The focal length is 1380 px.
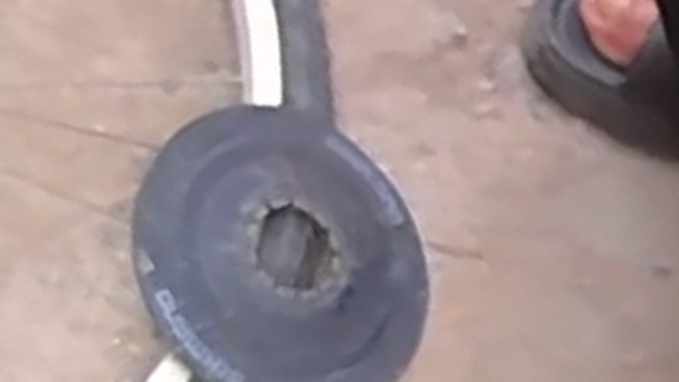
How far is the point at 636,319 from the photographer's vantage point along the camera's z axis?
0.603 m

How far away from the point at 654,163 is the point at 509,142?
6.5 cm

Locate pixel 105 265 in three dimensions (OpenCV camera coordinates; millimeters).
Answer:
(-101, 32, 594)

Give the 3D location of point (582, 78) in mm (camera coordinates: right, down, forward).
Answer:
(110, -51, 639)

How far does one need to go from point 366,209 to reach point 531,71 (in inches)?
4.67

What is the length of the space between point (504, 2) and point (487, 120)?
70 millimetres

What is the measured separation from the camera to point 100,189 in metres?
0.612

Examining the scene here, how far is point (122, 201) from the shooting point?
61.0 cm

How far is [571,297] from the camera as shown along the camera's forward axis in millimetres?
607

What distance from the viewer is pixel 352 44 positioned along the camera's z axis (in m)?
0.647

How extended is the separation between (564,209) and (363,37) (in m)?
0.122

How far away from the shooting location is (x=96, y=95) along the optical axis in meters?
0.628

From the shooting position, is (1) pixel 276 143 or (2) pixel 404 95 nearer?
(1) pixel 276 143

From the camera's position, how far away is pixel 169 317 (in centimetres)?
53.3

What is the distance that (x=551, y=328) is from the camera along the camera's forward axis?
0.600m

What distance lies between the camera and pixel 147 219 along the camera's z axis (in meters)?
0.541

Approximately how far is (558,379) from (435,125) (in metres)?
0.128

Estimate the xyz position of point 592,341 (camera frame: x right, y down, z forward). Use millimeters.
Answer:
(106, 63, 597)

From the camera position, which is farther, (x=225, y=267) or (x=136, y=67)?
(x=136, y=67)

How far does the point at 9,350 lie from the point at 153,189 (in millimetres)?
96
